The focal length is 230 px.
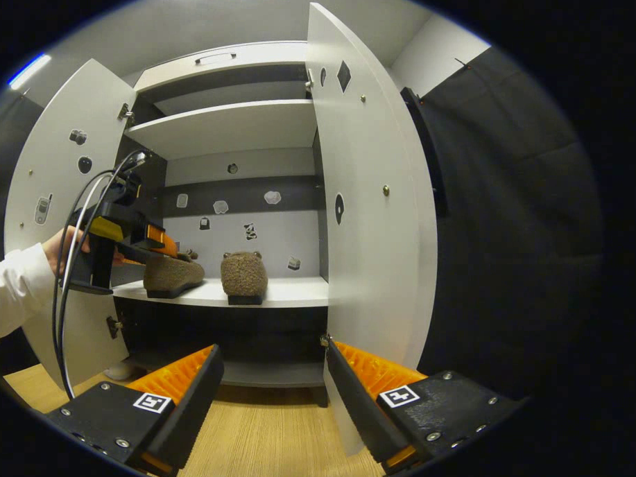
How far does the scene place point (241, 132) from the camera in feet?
1.63

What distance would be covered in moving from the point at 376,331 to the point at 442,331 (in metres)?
0.86

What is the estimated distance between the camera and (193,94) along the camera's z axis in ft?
1.45

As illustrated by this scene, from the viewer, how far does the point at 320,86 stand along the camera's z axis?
0.986 ft

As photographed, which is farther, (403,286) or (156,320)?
(156,320)

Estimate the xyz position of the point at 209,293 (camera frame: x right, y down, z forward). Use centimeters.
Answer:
(-21.3, 12.8, 39.3)

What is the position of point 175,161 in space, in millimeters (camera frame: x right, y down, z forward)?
(-460, -304, 588)

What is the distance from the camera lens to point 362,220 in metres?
0.22

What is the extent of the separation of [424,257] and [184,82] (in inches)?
26.96

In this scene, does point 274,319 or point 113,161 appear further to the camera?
point 274,319

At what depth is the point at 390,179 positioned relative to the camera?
15.3cm

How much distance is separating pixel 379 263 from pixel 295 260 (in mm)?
493

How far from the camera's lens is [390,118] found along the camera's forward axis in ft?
0.44

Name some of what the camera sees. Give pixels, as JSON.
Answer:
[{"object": "wooden floor", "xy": [254, 444]}]

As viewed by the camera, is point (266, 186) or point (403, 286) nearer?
point (403, 286)

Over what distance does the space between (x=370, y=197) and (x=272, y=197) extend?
0.50 meters

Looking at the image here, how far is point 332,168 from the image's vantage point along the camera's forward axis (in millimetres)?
318

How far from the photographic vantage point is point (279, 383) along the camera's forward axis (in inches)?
14.41
